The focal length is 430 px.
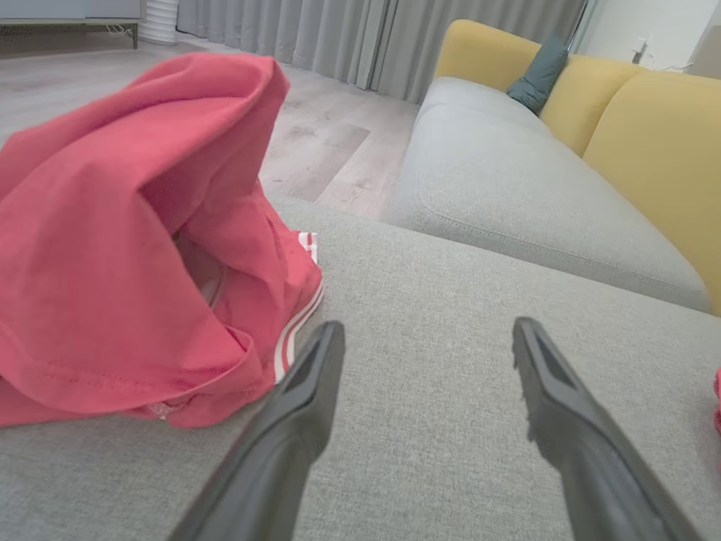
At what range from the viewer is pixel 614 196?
3.069 feet

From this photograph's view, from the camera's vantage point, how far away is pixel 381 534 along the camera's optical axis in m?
0.184

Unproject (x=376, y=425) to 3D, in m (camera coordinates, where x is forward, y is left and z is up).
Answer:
(0.230, -0.009, -0.085)

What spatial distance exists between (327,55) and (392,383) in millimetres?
3791

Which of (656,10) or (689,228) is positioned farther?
(656,10)

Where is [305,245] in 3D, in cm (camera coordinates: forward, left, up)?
(35.8, 4.3, 2.0)

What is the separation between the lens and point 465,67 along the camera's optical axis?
2.628 metres

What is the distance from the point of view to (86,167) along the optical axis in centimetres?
16.8

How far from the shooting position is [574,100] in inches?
68.93

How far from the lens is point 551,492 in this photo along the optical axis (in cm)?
20.8

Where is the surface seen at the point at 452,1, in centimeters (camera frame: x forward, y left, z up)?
(326.4, -69.9, 205.4)

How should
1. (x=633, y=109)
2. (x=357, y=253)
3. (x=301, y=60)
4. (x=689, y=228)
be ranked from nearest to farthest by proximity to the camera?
1. (x=357, y=253)
2. (x=689, y=228)
3. (x=633, y=109)
4. (x=301, y=60)

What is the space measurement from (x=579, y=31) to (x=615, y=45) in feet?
2.886

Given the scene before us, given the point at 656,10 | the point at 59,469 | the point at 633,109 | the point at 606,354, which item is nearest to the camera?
the point at 59,469

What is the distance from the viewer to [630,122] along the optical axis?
122.1 cm

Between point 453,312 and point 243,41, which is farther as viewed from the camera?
point 243,41

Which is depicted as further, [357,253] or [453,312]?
[357,253]

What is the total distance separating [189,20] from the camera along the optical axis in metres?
3.697

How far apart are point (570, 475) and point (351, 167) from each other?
1799mm

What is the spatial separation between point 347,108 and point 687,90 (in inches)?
80.42

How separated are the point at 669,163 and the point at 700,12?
111.3 cm

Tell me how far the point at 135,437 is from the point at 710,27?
2.138 meters

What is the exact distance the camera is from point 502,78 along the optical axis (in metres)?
2.548
